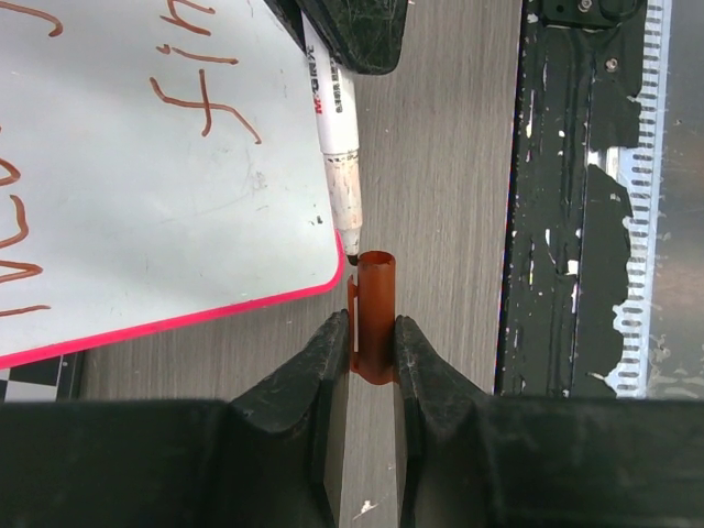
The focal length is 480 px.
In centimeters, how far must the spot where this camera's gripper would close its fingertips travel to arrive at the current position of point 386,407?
26.6

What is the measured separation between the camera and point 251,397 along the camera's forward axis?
82 mm

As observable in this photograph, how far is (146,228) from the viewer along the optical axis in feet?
0.873

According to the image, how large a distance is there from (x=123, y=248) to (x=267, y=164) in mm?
113

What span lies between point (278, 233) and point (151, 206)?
88 millimetres

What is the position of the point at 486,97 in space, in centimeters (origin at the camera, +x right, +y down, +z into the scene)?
(11.5, -14.1, 39.8)

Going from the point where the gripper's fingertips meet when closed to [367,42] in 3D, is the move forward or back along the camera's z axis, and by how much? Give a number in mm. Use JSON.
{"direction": "back", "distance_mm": 47}

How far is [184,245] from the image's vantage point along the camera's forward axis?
28.0 centimetres

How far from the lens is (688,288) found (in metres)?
0.396

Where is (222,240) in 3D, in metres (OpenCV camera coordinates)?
(-0.080, -0.015, 0.299)

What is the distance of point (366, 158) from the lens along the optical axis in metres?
0.395

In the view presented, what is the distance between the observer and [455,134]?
0.397 m

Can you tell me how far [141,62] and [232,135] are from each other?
65 millimetres

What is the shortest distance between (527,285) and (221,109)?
27.5cm

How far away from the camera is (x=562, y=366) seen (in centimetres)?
39.5

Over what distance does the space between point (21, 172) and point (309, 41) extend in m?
0.187

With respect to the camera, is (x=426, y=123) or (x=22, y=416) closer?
(x=22, y=416)

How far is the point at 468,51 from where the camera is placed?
1.305 feet

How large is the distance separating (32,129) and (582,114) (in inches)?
15.42

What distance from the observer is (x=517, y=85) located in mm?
403

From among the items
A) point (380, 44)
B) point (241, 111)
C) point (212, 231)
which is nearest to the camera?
point (380, 44)

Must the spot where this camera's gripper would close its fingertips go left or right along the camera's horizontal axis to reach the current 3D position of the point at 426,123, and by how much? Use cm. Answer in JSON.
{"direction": "right", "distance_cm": 5.7}

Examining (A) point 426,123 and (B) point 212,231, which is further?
(A) point 426,123

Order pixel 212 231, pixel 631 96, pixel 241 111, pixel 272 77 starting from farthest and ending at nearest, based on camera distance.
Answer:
pixel 631 96
pixel 272 77
pixel 241 111
pixel 212 231

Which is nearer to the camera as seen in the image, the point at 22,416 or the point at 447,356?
the point at 22,416

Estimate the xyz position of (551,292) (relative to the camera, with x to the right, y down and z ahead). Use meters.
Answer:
(0.170, 0.024, 0.396)

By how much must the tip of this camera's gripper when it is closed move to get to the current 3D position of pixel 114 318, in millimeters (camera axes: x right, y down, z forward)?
(-127, 9, 100)
